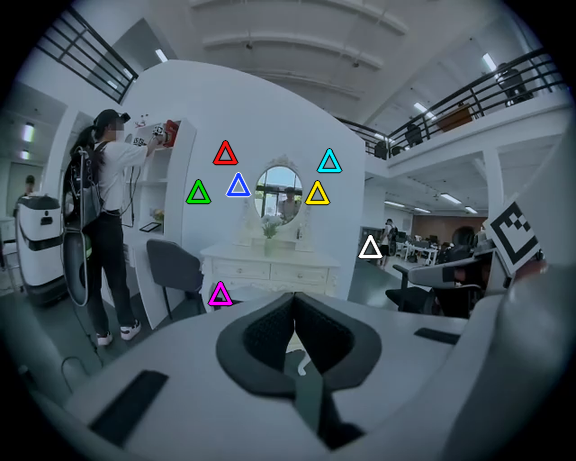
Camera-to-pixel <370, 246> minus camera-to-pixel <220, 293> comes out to 2.65 m.
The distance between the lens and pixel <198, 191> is 1.17 m.
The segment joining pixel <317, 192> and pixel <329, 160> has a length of 0.36 m.
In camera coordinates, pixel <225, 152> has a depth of 1.14 m.
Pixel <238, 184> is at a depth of 1.19 m.
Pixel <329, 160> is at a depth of 1.24 m.
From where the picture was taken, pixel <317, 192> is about 1.25 m away.
